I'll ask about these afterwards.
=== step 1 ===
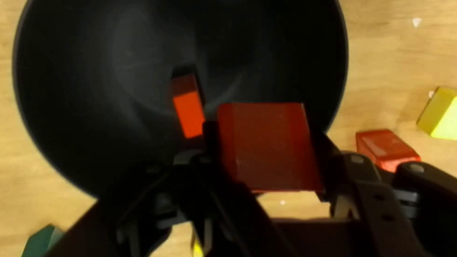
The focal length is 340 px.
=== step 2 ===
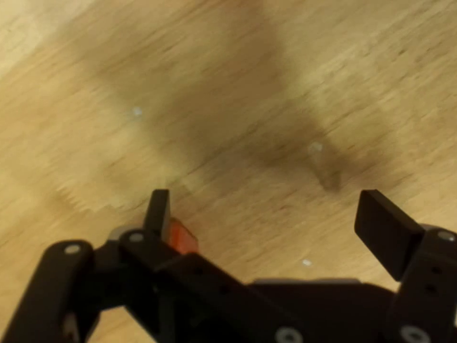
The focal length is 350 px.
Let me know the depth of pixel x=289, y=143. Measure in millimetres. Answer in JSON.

{"result_mm": 175}

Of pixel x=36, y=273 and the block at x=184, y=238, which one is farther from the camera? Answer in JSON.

{"result": "block at x=184, y=238"}

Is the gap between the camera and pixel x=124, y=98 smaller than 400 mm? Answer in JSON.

{"result": true}

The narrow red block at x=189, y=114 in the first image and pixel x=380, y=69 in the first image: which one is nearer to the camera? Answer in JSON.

{"result": "narrow red block at x=189, y=114 in the first image"}

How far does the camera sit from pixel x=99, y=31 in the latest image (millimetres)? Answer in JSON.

{"result_mm": 146}

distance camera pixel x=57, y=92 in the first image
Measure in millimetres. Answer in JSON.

{"result_mm": 185}

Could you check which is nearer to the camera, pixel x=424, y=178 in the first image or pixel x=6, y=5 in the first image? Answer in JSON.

{"result": "pixel x=424, y=178 in the first image"}

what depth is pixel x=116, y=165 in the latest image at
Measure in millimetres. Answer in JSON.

{"result_mm": 173}

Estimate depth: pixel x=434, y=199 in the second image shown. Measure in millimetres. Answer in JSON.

{"result_mm": 197}

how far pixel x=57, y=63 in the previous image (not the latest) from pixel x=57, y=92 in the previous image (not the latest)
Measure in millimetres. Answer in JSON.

{"result_mm": 17}

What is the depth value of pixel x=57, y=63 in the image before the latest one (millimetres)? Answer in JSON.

{"result_mm": 180}

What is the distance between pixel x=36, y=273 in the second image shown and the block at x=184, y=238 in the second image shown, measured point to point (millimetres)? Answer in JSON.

{"result_mm": 95}

